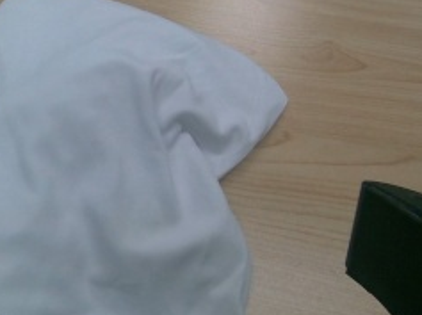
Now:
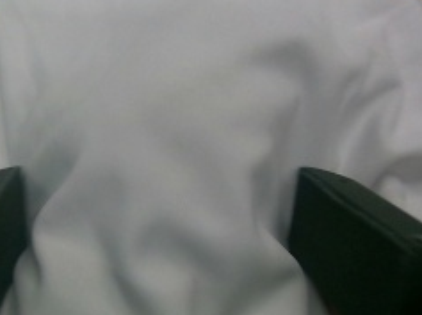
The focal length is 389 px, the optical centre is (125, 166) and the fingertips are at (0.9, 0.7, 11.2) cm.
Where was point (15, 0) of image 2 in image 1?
out of view
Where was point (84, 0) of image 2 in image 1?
[30, 38]
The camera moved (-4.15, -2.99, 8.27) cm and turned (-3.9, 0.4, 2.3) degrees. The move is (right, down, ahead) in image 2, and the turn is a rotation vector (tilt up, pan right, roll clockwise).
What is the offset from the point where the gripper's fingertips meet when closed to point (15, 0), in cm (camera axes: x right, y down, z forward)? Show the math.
Same point in image 1: out of view, so can't triangulate
Depth: about 11.8 cm
Right of the camera = (x - centre x) * depth / focal length = (15 - 125) * 11.8 / 389 = -3.3 cm
Down from the camera = (y - centre y) * depth / focal length = (0 - 166) * 11.8 / 389 = -5.0 cm
From the fingertips = (right, down, depth) - fingertips = (-3.3, -5.0, 11.8) - (0.9, 0.7, 11.2) = (-4.2, -5.7, 0.6) cm
Would the fingertips close on that exact spot? no
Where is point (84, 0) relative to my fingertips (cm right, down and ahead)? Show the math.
Same point in image 1: (30, 38)
Lens distortion: small
Without the rotation = (30, 38) rotated by (3.9, -0.4, -2.3) degrees = (19, 12)
Disparity in x = 19 - 84 = -65 px
Pixels from centre = 19 - 125 = -106 px
Depth = (focal length * move right - pixels from centre * move ahead) / disparity = (389 * (-4.15) - (-106) * 8.27) / (-65) = (-1614.35 - (-876.62)) / (-65) = -737.73 / (-65) = 11.3 cm
Right of the camera = (x - centre x) * depth / focal length = (84 - 125) * 11.3 / 389 = -1.2 cm
Down from the camera = (y - centre y) * depth / focal length = (0 - 166) * 11.3 / 389 = -4.8 cm
From the fingertips = (right, down, depth) - fingertips = (-1.2, -4.8, 11.3) - (0.9, 0.7, 11.2) = (-2.1, -5.5, 0.1) cm
Would the fingertips close on that exact spot? no
